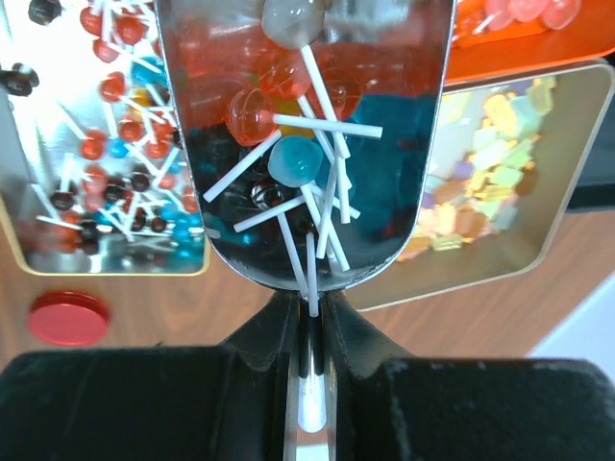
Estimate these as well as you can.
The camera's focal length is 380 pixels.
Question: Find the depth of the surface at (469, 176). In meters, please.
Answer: 0.321 meters

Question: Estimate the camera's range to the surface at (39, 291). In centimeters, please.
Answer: 31.5 centimeters

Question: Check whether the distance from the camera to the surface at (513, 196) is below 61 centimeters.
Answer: yes

